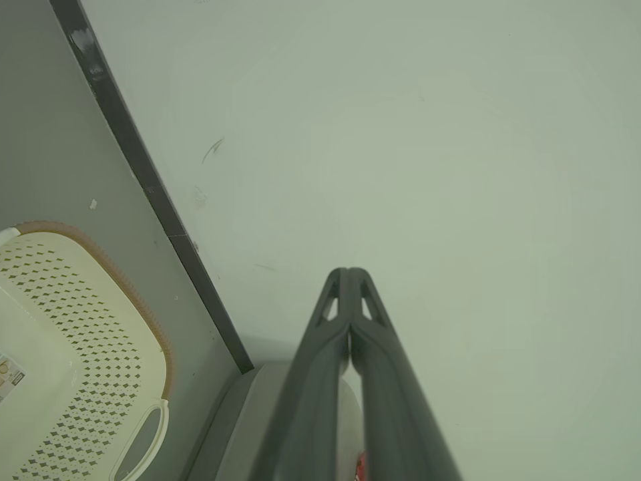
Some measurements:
<question>Is the spot at <278, 178> in excess of 0.2 m from the lens?</question>
<answer>Yes</answer>
<question>Give a pixel on the basket, and its distance along the optical axis in meters. Answer "absent" if you can't see it.</question>
<answer><61, 300>, 0.427 m</answer>
<question>In this picture, how far from the camera is the spot at <401, 153>?</question>
<answer>0.509 m, roughly.</answer>
